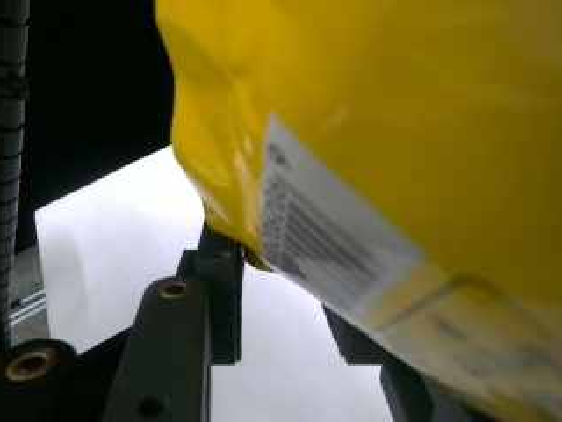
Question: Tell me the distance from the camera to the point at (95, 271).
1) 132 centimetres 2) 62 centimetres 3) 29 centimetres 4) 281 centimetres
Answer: 3)

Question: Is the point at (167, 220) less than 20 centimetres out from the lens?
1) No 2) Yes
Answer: 1)

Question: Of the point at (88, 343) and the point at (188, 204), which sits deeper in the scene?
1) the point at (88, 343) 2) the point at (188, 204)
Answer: 2)

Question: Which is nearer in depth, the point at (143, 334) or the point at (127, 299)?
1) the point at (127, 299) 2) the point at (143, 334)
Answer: 2)

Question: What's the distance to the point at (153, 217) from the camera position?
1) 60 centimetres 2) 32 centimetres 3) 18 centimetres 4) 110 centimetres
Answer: 2)

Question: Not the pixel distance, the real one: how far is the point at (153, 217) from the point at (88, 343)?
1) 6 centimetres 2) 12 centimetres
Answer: 2)

